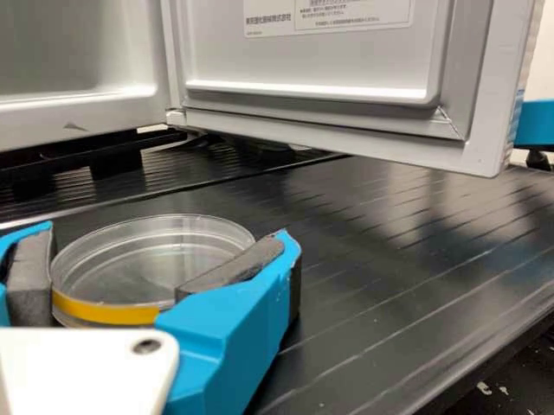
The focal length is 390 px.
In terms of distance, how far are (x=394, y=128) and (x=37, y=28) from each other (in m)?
0.50

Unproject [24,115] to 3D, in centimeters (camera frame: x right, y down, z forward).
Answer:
(-20.5, -7.3, 32.2)

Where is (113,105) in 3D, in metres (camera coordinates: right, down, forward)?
(-0.158, -0.098, 0.388)

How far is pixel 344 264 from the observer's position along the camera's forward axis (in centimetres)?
22.4

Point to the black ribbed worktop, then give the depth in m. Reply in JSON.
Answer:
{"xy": [415, 251], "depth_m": 0.236}

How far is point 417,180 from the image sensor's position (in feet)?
1.15

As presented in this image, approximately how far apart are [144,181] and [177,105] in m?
0.11

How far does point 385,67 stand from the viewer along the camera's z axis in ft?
0.85

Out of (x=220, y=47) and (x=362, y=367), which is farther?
(x=220, y=47)

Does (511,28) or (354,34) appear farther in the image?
(354,34)

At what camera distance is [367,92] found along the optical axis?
10.53 inches

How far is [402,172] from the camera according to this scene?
37.1cm

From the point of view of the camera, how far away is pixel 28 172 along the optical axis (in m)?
0.33

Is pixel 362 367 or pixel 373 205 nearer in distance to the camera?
pixel 362 367

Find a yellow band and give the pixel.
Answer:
[104, 309]

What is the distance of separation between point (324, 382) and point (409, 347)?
42mm

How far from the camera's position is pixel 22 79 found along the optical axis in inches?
21.88

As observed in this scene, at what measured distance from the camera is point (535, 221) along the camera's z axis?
0.888ft

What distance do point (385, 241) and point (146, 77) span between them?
320 millimetres
